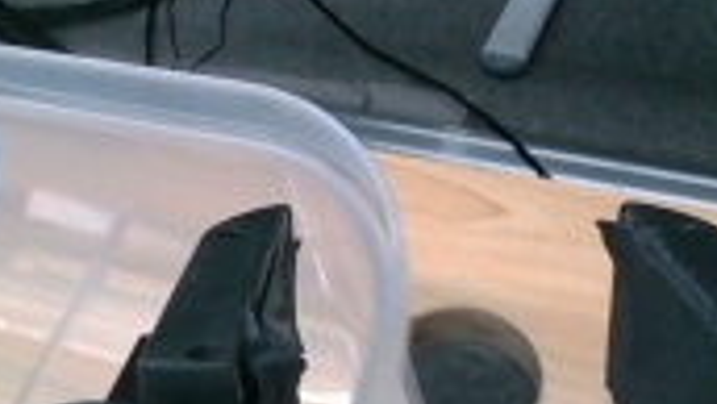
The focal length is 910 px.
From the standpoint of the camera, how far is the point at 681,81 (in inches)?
52.00

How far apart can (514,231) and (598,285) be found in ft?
0.112

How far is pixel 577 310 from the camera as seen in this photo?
277 mm

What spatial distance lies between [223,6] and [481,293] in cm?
139.8

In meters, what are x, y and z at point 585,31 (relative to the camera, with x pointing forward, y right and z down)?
(1.423, 0.359, -0.269)

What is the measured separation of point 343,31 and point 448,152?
1.113 feet

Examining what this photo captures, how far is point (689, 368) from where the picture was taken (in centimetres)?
7.9

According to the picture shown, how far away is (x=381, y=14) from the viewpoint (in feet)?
5.004

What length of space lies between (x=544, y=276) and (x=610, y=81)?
111.7cm

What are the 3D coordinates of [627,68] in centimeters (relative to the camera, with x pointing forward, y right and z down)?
(135.3, 40.5, -20.0)

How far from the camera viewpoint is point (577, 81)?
134.8cm

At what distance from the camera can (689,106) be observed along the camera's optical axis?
4.214ft

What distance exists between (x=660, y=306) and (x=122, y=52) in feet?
5.053

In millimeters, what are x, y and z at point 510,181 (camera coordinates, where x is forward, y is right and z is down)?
(317, 54, -7)

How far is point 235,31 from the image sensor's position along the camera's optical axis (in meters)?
1.550

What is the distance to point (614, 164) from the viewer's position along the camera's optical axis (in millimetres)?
1228

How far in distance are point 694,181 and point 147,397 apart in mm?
1207

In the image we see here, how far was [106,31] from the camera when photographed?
5.221ft
